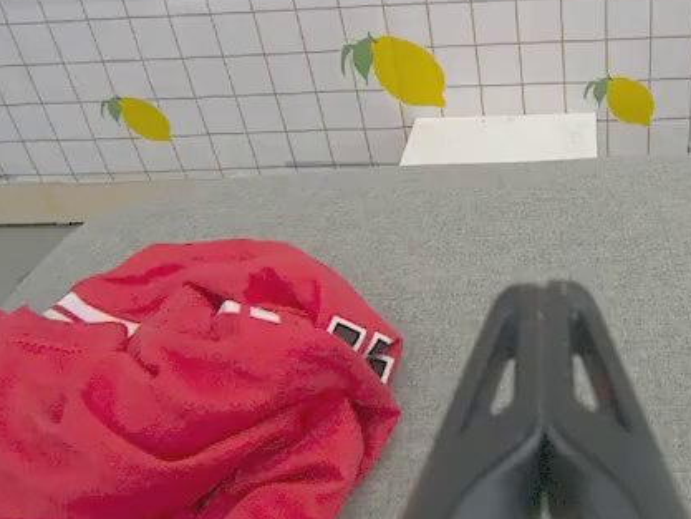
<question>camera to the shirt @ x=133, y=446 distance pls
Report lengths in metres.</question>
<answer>0.246m</answer>
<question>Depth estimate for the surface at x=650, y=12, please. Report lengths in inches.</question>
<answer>32.7in</answer>
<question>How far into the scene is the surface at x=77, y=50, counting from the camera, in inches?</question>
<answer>40.6in</answer>
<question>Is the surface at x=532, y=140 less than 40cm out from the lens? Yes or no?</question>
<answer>no</answer>
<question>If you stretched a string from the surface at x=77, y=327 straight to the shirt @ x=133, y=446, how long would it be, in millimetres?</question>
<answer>77mm</answer>
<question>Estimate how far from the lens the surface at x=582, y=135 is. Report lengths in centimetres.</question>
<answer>88.7cm</answer>
